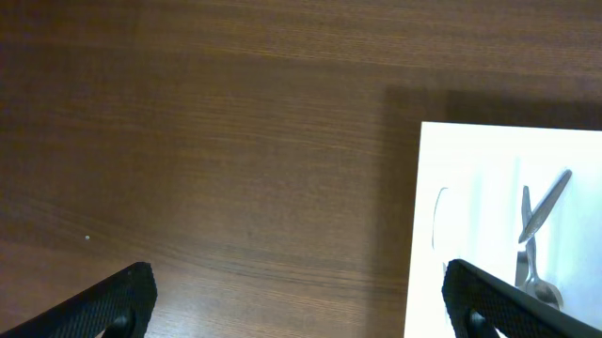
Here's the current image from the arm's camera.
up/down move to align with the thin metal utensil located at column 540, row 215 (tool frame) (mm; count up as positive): -115
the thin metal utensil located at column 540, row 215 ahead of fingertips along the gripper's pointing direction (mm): 200
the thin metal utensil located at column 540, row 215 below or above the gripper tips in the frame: above
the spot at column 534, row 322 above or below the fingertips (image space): below
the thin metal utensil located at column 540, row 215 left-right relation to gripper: right
